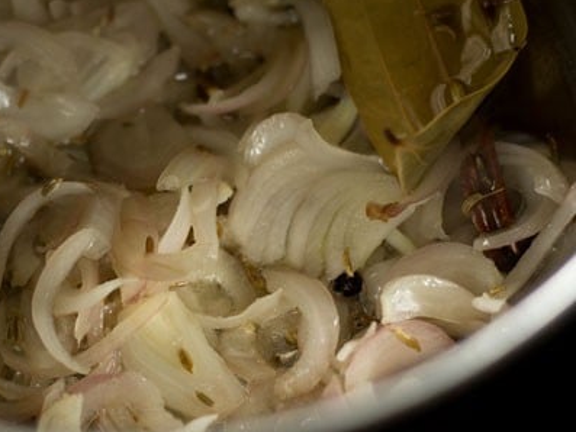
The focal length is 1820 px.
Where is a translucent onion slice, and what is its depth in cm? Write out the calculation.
Position in the image: (308, 200)
Edge pixels: (245, 170), (386, 235)
Size in pixels = sqrt((386 - 245)^2 + (235 - 170)^2) = 155 px
True size ≈ 3.7 cm
Distance = focal length * true size / size in pixels = 1820 * 3.7 / 155 = 43.4 cm
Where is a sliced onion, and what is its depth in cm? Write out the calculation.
Position in the image: (308, 331)
Edge pixels: (302, 274), (309, 390)
Size in pixels = sqrt((309 - 302)^2 + (390 - 274)^2) = 116 px
True size ≈ 2.6 cm
Distance = focal length * true size / size in pixels = 1820 * 2.6 / 116 = 40.8 cm
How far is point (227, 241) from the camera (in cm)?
43.2
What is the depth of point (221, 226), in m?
0.434
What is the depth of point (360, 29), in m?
0.450
